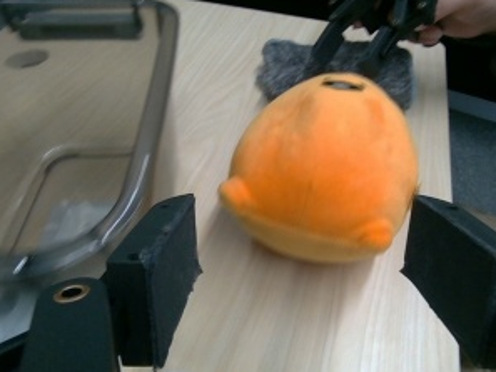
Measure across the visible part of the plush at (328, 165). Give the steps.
True size ≈ 13.1 cm
Edges: (284, 255), (371, 81)
Size in the image = sqrt((371 - 284)^2 + (255 - 81)^2) = 195 px
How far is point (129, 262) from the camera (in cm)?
6.8
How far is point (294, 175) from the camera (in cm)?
20.8
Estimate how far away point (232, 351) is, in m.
0.229
